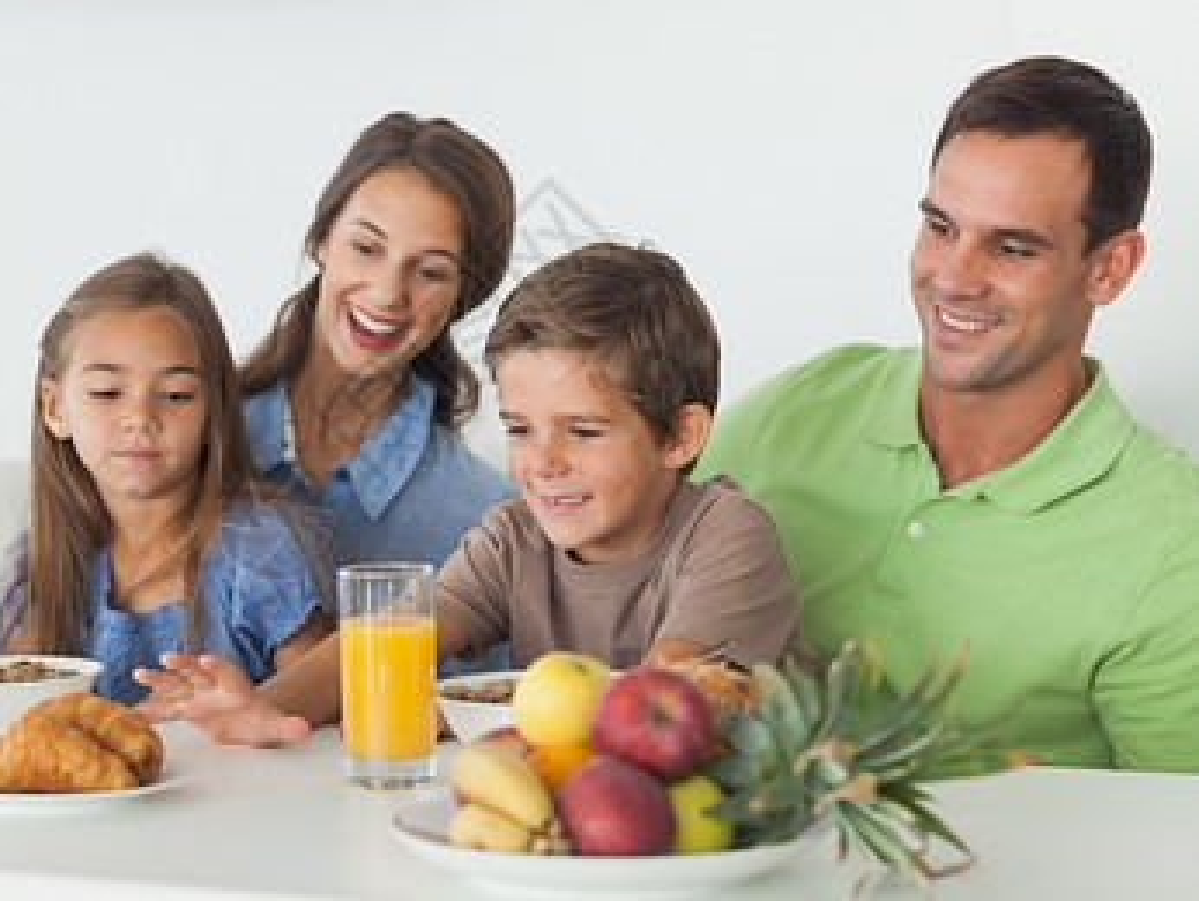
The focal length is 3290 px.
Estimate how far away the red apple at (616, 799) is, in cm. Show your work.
Opposite edges: (556, 808), (673, 808)
Real size ~ 7.1 cm
Size in the image = 673 - 556 = 117 px
Depth = focal length * real size / size in the image = 3290 * 7.1 / 117 = 199.6 cm
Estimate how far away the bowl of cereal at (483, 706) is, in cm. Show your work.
Opposite edges: (437, 706), (512, 706)
Real size ~ 5.6 cm
Size in the image = 512 - 437 = 75 px
Depth = focal length * real size / size in the image = 3290 * 5.6 / 75 = 245.7 cm
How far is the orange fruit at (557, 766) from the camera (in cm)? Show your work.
Opposite edges: (544, 785), (589, 741)
Real size ~ 3.9 cm
Size in the image = sqrt((589 - 544)**2 + (785 - 741)**2) = 63 px
Depth = focal length * real size / size in the image = 3290 * 3.9 / 63 = 203.7 cm
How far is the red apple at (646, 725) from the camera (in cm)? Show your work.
Opposite edges: (589, 727), (718, 727)
Real size ~ 7.8 cm
Size in the image = 718 - 589 = 129 px
Depth = focal length * real size / size in the image = 3290 * 7.8 / 129 = 198.9 cm
